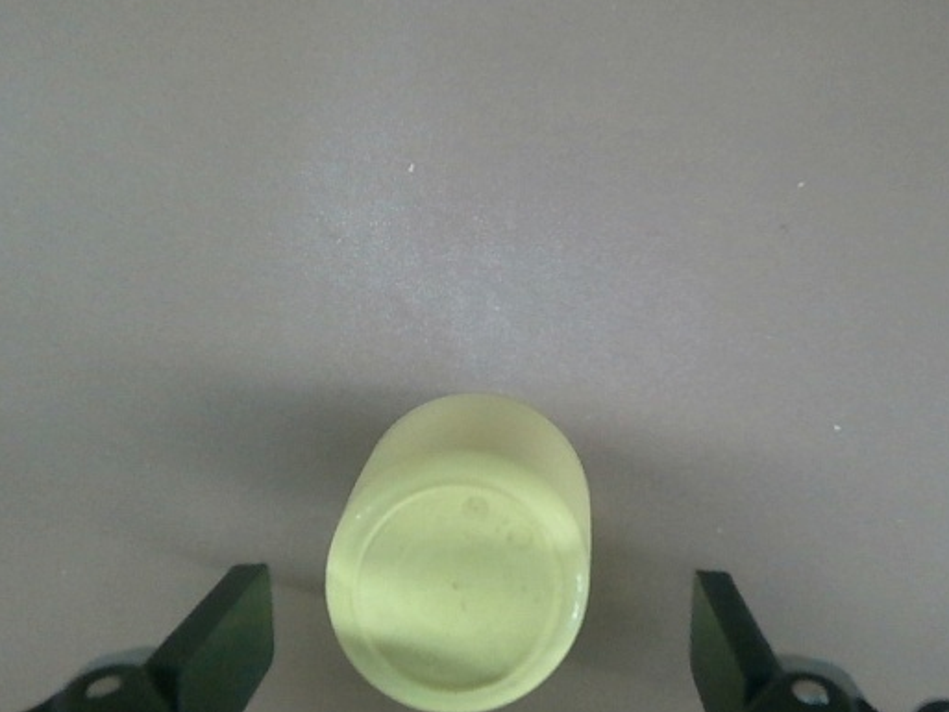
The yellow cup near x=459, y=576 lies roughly 1.8 centimeters from the fingertips.
